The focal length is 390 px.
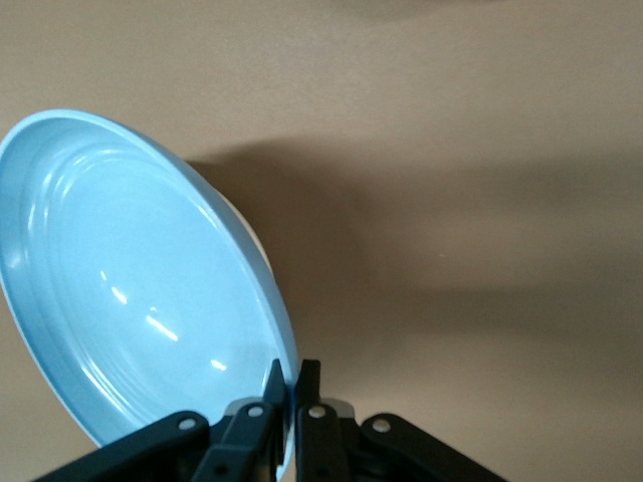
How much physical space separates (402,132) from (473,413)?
0.20 meters

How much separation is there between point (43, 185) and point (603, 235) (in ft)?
0.97

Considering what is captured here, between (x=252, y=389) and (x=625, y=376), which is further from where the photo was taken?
(x=625, y=376)

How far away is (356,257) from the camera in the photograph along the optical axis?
0.867ft

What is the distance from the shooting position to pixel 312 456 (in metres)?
0.09

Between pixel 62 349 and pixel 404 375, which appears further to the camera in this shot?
pixel 404 375

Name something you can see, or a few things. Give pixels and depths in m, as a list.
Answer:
- brown table (473,182): 0.232 m
- blue plate (141,291): 0.189 m

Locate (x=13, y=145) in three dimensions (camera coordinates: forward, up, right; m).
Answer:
(0.161, 0.041, -0.130)

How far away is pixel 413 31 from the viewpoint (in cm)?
21.7

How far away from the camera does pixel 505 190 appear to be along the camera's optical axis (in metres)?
0.23

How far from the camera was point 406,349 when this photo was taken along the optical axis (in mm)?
276

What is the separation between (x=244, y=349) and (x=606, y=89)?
0.743 ft

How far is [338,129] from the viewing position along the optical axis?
242 mm

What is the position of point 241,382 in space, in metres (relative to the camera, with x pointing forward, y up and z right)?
(0.177, -0.064, -0.038)

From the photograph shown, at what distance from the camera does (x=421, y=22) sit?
21.5 cm

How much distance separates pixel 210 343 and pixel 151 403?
0.172 ft

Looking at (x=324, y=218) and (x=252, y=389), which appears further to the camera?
(x=324, y=218)

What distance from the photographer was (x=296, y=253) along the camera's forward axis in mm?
274
